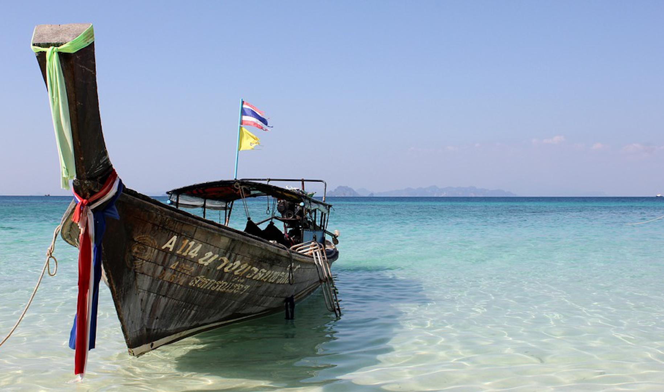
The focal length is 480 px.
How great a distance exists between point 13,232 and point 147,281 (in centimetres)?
2350

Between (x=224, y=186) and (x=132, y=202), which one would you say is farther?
(x=224, y=186)

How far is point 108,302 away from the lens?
31.9 ft

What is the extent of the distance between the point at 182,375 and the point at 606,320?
6.94 meters

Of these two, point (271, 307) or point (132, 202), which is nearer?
point (132, 202)

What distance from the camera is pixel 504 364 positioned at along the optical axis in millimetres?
6164

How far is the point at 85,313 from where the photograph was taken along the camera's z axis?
14.7 ft

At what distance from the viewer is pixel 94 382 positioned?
5.62 meters

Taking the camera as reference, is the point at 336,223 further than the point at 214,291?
Yes

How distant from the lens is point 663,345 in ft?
22.7

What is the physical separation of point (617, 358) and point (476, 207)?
2902 inches

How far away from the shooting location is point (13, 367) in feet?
19.8

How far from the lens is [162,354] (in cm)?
655

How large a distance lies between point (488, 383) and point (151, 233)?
4170 millimetres

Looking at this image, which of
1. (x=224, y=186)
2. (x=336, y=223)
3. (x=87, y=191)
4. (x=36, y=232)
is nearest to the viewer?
(x=87, y=191)

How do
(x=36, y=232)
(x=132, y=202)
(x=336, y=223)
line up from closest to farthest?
(x=132, y=202) < (x=36, y=232) < (x=336, y=223)

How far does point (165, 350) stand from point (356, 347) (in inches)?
106

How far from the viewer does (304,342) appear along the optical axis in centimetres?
723

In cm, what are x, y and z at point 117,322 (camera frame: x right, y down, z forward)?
(-369, 217, 831)

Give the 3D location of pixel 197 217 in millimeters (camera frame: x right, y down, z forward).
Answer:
(-1560, 254, 5598)

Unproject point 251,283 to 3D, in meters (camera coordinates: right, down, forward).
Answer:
(-1.14, 1.24, 6.88)

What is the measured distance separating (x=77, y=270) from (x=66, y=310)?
16.7 ft

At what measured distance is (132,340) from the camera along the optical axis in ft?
18.8
